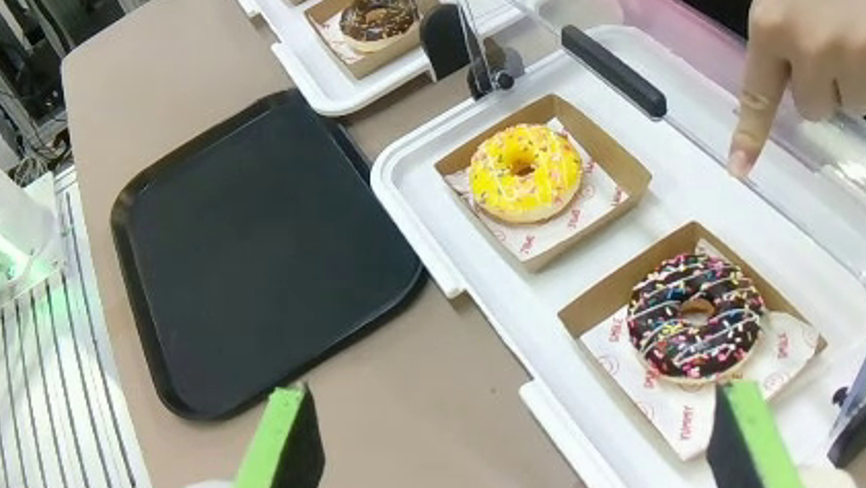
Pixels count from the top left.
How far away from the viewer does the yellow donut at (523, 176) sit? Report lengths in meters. around 0.600 m
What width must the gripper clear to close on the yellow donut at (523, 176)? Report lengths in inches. around 3.6 in
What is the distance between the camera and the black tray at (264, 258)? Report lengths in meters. around 0.657 m
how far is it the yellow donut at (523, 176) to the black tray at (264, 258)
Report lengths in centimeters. around 25.2 cm
